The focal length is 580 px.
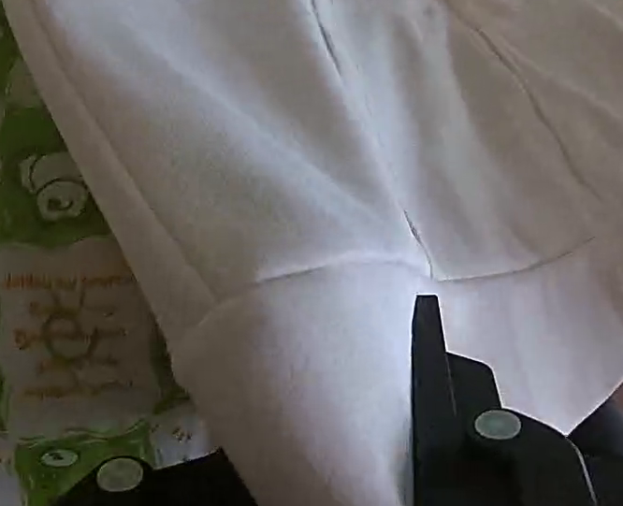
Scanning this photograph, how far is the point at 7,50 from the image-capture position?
0.538 feet

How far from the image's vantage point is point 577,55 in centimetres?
32.9

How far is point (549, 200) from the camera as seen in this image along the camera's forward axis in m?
0.26

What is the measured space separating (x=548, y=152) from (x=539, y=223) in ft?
0.17

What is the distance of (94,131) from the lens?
0.463 ft

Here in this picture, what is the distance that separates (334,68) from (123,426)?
6.23 inches

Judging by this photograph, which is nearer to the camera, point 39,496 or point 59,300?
point 39,496

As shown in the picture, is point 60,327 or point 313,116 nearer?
point 60,327

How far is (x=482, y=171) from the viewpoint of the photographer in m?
0.25

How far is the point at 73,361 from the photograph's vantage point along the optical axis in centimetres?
14.1

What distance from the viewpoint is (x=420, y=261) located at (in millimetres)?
204

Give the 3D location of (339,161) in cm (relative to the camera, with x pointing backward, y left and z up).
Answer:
(-20.3, -1.0, 3.2)

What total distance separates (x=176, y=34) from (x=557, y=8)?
0.28 m

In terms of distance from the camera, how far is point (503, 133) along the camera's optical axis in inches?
10.66

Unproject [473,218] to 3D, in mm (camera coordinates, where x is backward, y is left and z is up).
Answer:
(-235, -67, 14)

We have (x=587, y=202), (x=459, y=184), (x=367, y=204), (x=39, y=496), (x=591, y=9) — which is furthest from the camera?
(x=591, y=9)

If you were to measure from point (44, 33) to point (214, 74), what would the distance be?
0.06 metres

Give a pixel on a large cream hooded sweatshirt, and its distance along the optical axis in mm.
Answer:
(315, 58), 222 mm
